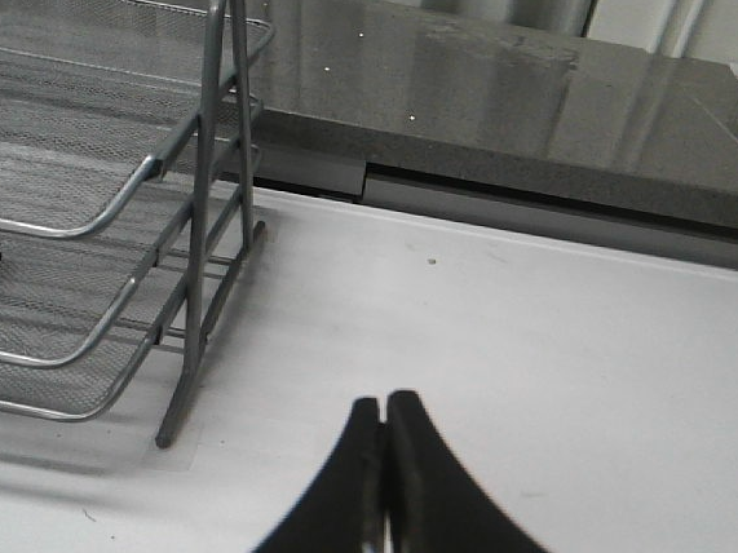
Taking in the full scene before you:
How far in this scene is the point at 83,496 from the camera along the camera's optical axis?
381 millimetres

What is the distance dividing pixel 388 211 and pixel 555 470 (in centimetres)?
35.1

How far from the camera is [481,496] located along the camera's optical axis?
3.04 inches

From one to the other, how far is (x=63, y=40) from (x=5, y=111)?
180 millimetres

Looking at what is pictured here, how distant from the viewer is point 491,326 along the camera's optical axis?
0.57 meters

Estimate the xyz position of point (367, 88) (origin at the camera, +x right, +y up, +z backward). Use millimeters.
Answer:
(-1, 224, -755)

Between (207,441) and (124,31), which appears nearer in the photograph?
(207,441)

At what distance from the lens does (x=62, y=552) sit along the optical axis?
1.158 ft

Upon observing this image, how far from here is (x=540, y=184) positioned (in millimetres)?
673

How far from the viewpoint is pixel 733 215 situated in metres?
0.67

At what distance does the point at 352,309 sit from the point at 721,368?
1.103 feet

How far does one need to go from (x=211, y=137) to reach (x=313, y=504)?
34.3 centimetres

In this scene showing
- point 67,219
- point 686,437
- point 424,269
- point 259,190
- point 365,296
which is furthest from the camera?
point 259,190

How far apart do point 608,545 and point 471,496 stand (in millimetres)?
385

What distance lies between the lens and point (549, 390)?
51.4 centimetres

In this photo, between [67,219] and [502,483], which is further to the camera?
[502,483]

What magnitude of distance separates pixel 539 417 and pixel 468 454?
7.3cm

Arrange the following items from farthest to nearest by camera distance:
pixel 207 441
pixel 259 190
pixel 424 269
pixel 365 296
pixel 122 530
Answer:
pixel 259 190, pixel 424 269, pixel 365 296, pixel 207 441, pixel 122 530

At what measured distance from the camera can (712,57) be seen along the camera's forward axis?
115.0 centimetres

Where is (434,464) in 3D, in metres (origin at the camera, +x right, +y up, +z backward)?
(0.009, -0.025, -0.086)

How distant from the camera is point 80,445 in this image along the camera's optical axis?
40.9cm

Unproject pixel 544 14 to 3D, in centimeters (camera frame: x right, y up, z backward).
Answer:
(32.3, 48.0, -116.6)
